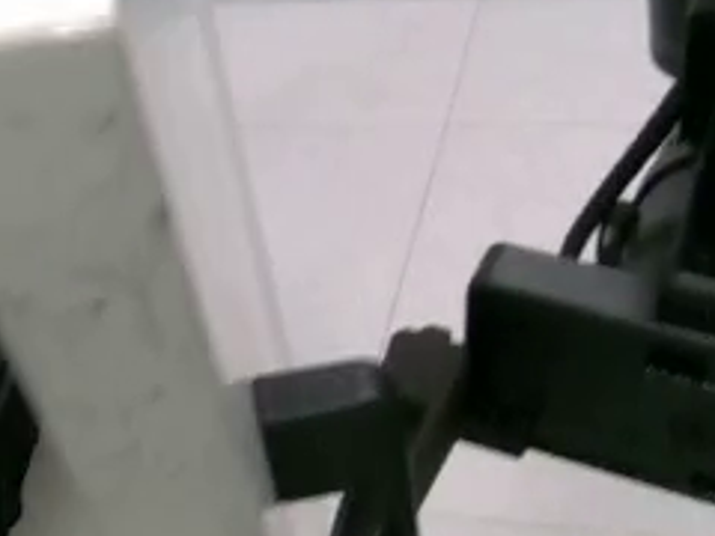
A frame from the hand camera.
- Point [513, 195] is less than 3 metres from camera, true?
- Yes
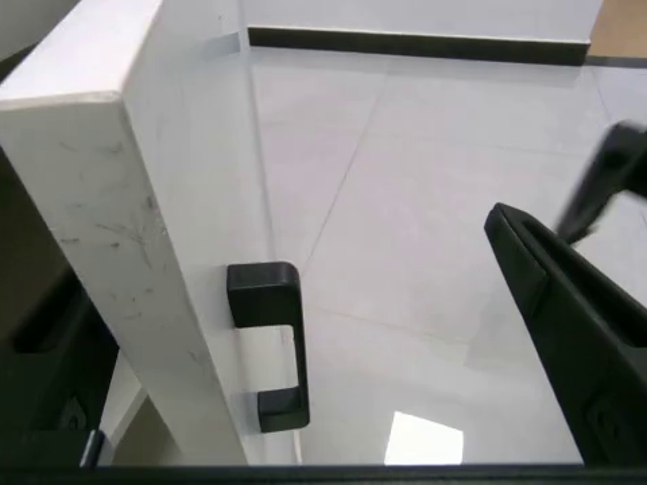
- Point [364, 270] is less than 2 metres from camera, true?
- Yes
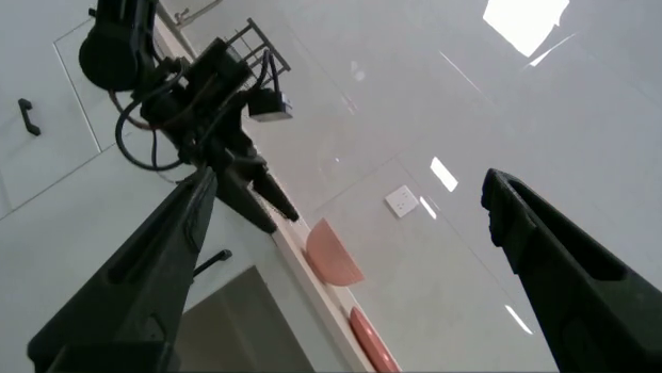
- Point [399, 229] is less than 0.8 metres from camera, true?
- No
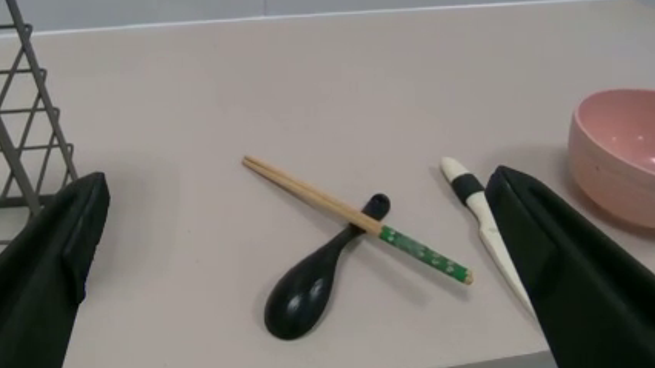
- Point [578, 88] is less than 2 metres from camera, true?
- Yes
